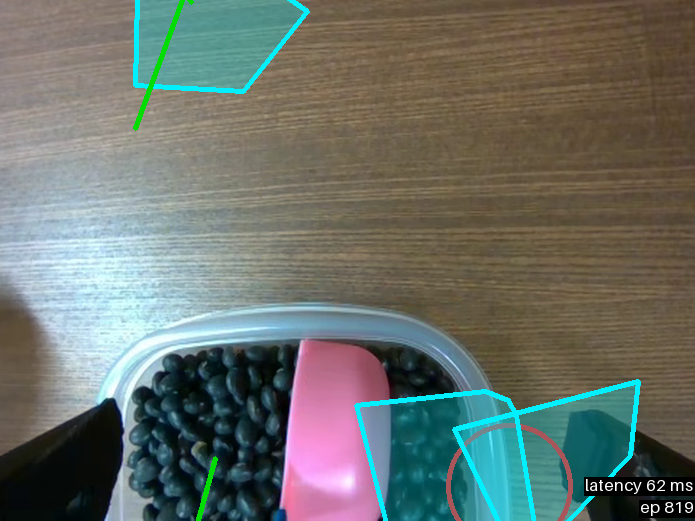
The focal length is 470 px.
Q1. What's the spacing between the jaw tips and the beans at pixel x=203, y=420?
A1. Approximately 12.0 cm

